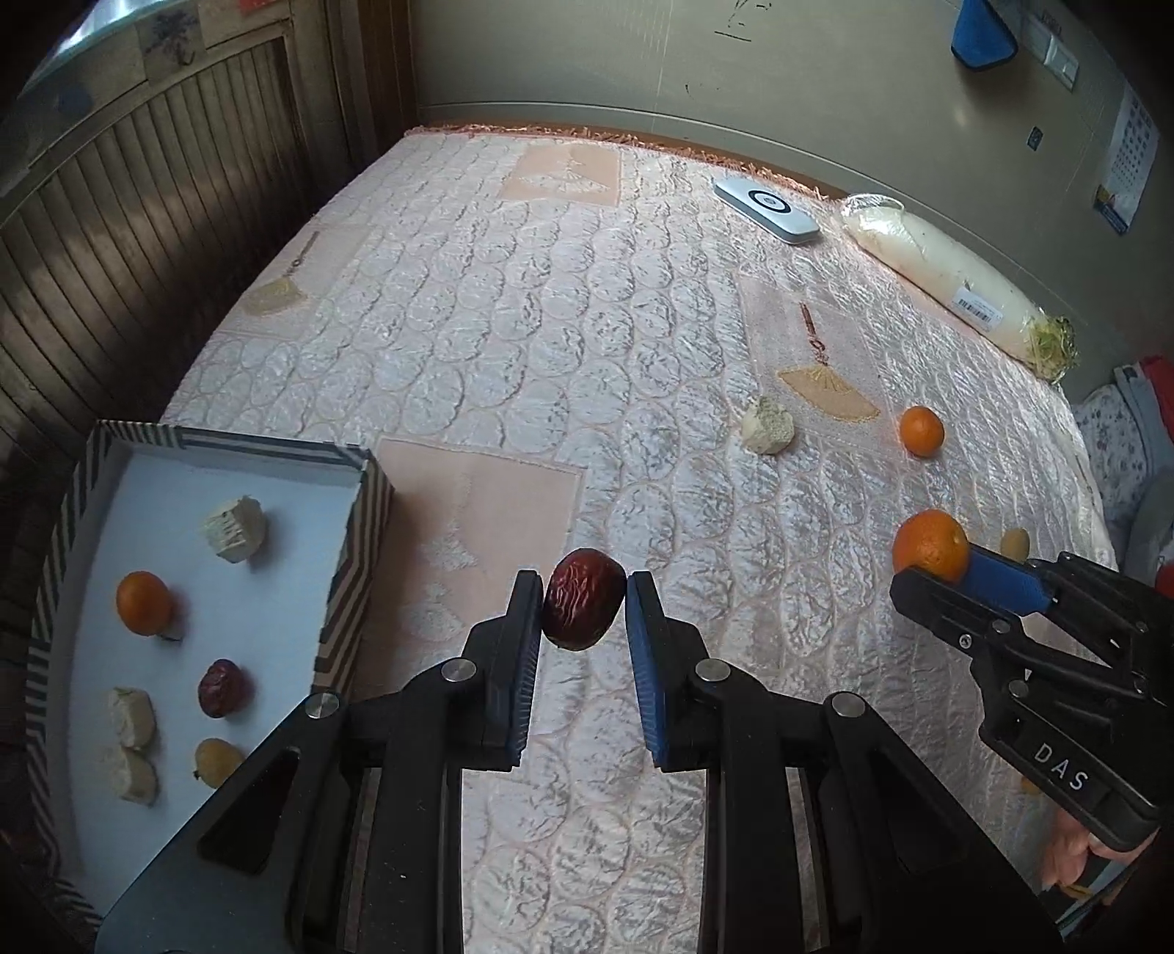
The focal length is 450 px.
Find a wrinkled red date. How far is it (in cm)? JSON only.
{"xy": [584, 607], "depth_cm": 11.4}
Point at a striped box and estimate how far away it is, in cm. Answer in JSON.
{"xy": [356, 558], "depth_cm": 15.6}
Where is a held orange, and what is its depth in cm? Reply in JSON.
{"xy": [930, 544], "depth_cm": 12.6}
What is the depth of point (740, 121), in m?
0.49
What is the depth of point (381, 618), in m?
0.17
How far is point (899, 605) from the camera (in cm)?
13.1
